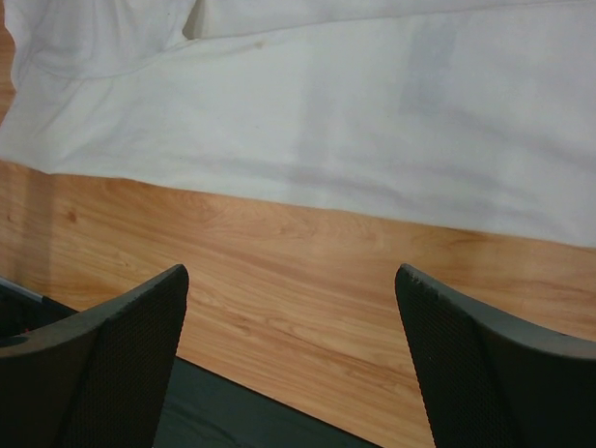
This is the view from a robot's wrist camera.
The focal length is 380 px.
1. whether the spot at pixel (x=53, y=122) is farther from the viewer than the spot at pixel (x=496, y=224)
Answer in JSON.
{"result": true}
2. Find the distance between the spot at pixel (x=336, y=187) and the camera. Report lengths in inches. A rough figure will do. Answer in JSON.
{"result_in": 12}
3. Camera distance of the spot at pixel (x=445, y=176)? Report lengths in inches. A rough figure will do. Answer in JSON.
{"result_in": 10}
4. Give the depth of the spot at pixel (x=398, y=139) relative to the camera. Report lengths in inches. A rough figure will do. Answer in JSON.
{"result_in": 11}
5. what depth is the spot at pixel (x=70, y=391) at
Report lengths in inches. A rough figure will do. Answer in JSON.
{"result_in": 3}
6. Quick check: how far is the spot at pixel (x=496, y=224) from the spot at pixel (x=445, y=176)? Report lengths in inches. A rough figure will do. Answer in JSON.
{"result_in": 2}
